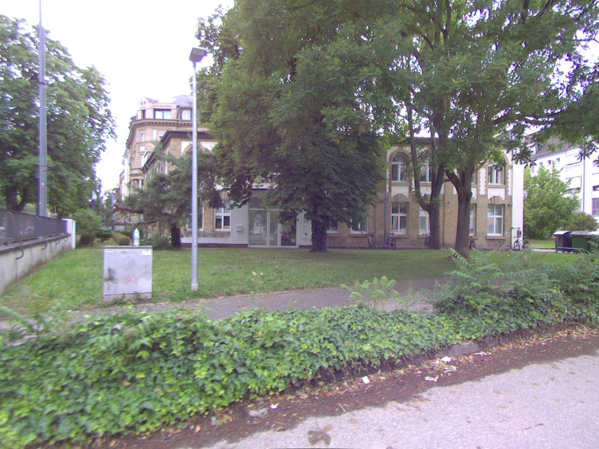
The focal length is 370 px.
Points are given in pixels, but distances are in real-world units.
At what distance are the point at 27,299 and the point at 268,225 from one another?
20.2 meters

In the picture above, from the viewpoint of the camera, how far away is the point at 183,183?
62.0 ft

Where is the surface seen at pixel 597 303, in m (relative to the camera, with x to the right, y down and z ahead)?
(4.83, 1.23, 5.75)

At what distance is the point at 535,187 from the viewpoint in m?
38.1

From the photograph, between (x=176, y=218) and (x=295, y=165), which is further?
(x=176, y=218)

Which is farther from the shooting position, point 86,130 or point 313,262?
point 86,130

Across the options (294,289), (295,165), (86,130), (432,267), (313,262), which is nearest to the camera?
(294,289)

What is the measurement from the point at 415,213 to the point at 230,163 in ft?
46.9

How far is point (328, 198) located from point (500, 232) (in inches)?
742

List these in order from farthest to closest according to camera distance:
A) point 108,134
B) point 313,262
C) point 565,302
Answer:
point 108,134
point 313,262
point 565,302

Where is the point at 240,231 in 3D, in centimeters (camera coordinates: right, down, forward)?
(-382, 44, 2443)

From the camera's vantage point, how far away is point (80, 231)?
990 inches

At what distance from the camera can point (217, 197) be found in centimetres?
2235

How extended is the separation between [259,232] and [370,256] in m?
13.8

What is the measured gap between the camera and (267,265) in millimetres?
11234

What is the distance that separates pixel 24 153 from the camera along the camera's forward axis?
78.6 ft

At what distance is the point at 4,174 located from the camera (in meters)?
27.8

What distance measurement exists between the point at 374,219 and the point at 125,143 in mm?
57803

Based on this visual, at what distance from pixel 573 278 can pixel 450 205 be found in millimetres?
21226

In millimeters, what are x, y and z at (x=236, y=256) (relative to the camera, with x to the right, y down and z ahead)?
(-2525, 1232, 14919)

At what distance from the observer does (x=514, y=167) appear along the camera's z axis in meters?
26.2

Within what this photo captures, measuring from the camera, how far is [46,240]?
13162 millimetres
